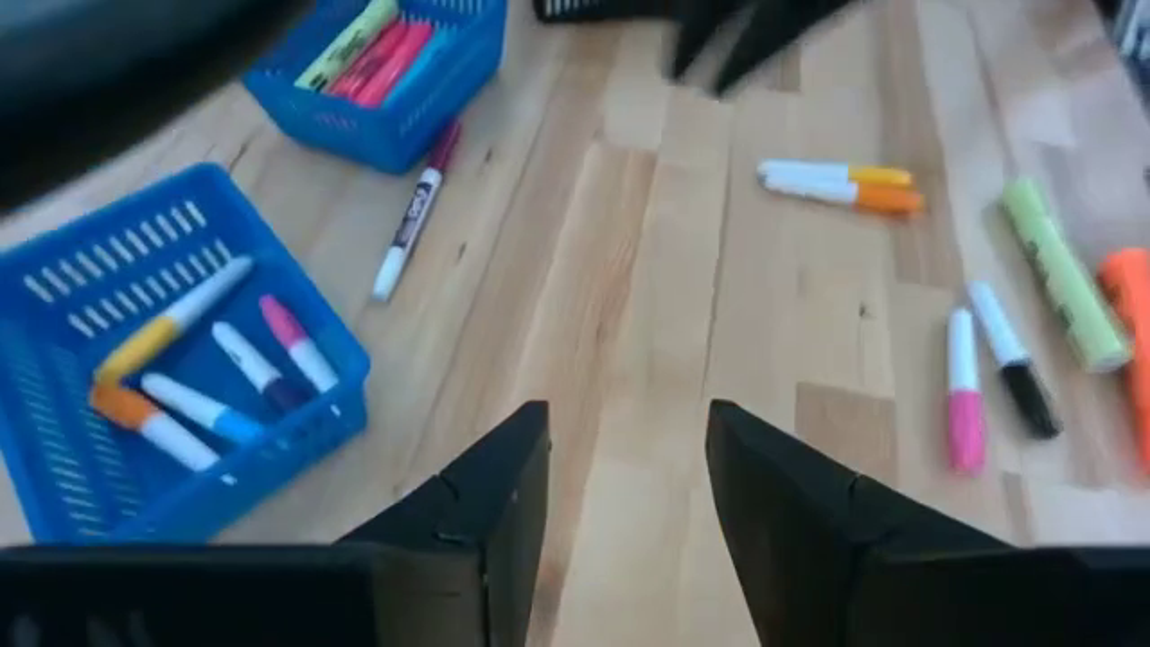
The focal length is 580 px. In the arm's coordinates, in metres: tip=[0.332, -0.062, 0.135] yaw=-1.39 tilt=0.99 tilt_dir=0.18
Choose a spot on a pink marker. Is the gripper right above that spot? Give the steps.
Pink marker: at (967, 428)
Where the gripper would land: (611, 599)
Error right in the picture ≈ 0.160 m
Error up in the picture ≈ 0.066 m
Picture right, in the arm's axes = (cos(yaw), sin(yaw)) = (cos(-1.39), sin(-1.39)) = (0.180, -0.984)
Picture up, in the arm's axes = (-sin(yaw), cos(yaw)) = (0.984, 0.180)
Move = error right * picture right + error up * picture up = 0.160 * (0.180, -0.984) + 0.066 * (0.984, 0.180) = (0.094, -0.146) m
Target = tip + move = (0.332, -0.062) + (0.094, -0.146) = (0.426, -0.208) m
Length of the move = sqrt(0.094^2 + (-0.146)^2) = 0.174 m
Lined up (within 0.02 m)? 0.174 >= 0.02, so no
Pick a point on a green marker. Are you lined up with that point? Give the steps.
Green marker: at (1096, 335)
Where the gripper would land: (611, 599)
Error right in the picture ≈ 0.237 m
Error up in the picture ≈ 0.111 m
Picture right, in the arm's axes = (cos(yaw), sin(yaw)) = (cos(-1.39), sin(-1.39)) = (0.180, -0.984)
Picture up, in the arm's axes = (-sin(yaw), cos(yaw)) = (0.984, 0.180)
Move = error right * picture right + error up * picture up = 0.237 * (0.180, -0.984) + 0.111 * (0.984, 0.180) = (0.152, -0.213) m
Target = tip + move = (0.332, -0.062) + (0.152, -0.213) = (0.484, -0.275) m
Length of the move = sqrt(0.152^2 + (-0.213)^2) = 0.262 m
Lined up (within 0.02 m)? 0.262 >= 0.02, so no
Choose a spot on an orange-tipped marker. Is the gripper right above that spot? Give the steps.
Orange-tipped marker: at (1123, 272)
Where the gripper would land: (611, 599)
Error right in the picture ≈ 0.269 m
Error up in the picture ≈ 0.149 m
Picture right, in the arm's axes = (cos(yaw), sin(yaw)) = (cos(-1.39), sin(-1.39)) = (0.180, -0.984)
Picture up, in the arm's axes = (-sin(yaw), cos(yaw)) = (0.984, 0.180)
Move = error right * picture right + error up * picture up = 0.269 * (0.180, -0.984) + 0.149 * (0.984, 0.180) = (0.195, -0.238) m
Target = tip + move = (0.332, -0.062) + (0.195, -0.238) = (0.527, -0.300) m
Length of the move = sqrt(0.195^2 + (-0.238)^2) = 0.308 m
Lined up (within 0.02 m)? 0.308 >= 0.02, so no
